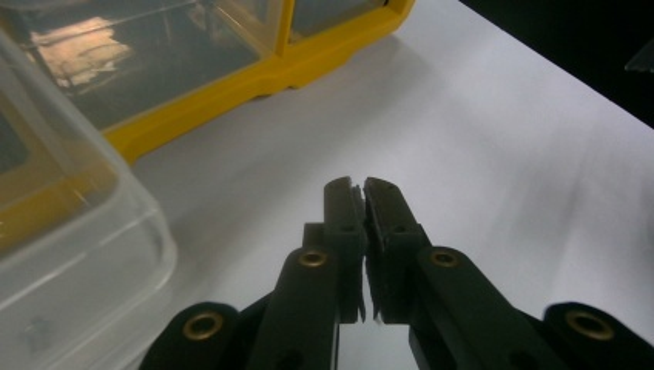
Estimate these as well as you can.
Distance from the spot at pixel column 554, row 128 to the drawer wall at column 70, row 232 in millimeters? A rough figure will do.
337
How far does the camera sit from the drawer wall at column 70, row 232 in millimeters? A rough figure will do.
145
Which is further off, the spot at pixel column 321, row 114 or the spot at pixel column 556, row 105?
spot at pixel column 556, row 105
